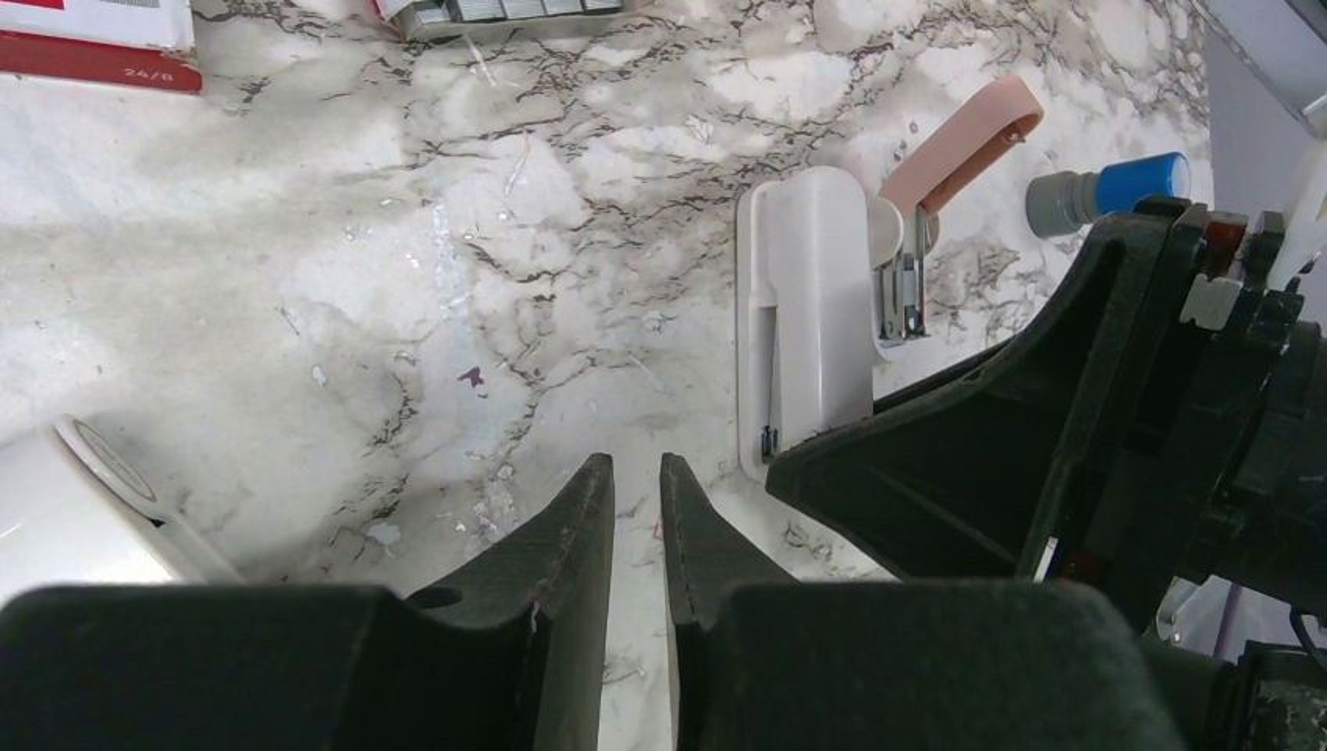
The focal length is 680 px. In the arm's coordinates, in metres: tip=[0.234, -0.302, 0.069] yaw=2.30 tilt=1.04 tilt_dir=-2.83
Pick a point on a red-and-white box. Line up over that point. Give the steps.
Red-and-white box: at (94, 39)
Where the gripper would land: (529, 453)
Error right in the picture ≈ -0.097 m
Error up in the picture ≈ 0.082 m
Picture right, in the arm's axes = (cos(yaw), sin(yaw)) = (cos(2.30), sin(2.30)) = (-0.666, 0.746)
Picture up, in the arm's axes = (-sin(yaw), cos(yaw)) = (-0.746, -0.666)
Move = error right * picture right + error up * picture up = -0.097 * (-0.666, 0.746) + 0.082 * (-0.746, -0.666) = (0.003, -0.127) m
Target = tip + move = (0.234, -0.302) + (0.003, -0.127) = (0.237, -0.429) m
Distance to move = sqrt(0.003^2 + (-0.127)^2) = 0.127 m
Lined up to begin with (within 0.02 m)? 0.127 >= 0.02, so no
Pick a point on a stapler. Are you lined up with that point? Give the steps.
Stapler: at (836, 243)
Where the gripper would land: (529, 453)
Error right in the picture ≈ 0.086 m
Error up in the picture ≈ 0.065 m
Picture right, in the arm's axes = (cos(yaw), sin(yaw)) = (cos(2.30), sin(2.30)) = (-0.666, 0.746)
Picture up, in the arm's axes = (-sin(yaw), cos(yaw)) = (-0.746, -0.666)
Move = error right * picture right + error up * picture up = 0.086 * (-0.666, 0.746) + 0.065 * (-0.746, -0.666) = (-0.106, 0.021) m
Target = tip + move = (0.234, -0.302) + (-0.106, 0.021) = (0.128, -0.281) m
Distance to move = sqrt((-0.106)^2 + 0.021^2) = 0.108 m
Lined up (within 0.02 m)? 0.108 >= 0.02, so no
